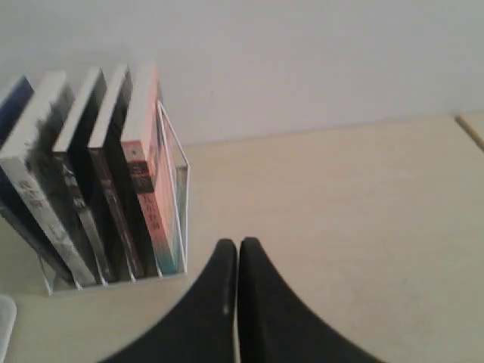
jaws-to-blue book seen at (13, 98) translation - left 230 mm, up 2 mm, forward 288 mm
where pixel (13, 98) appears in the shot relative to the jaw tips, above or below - above
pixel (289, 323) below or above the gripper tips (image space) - below
